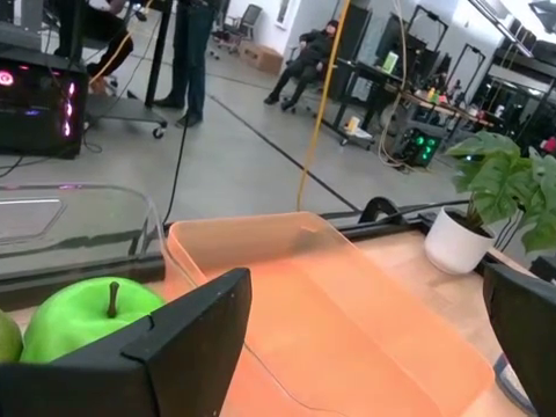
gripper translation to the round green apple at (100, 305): left by 5.7 in / down by 2.7 in / forward by 3.4 in
